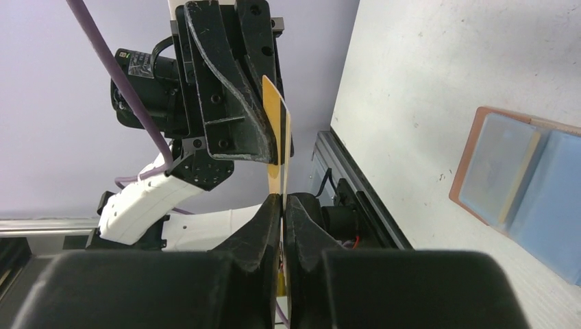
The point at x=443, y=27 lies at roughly 13.8 inches from the camera.
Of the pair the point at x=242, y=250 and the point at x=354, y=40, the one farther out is the point at x=354, y=40.
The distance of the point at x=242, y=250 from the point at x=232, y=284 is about 1.7 inches.
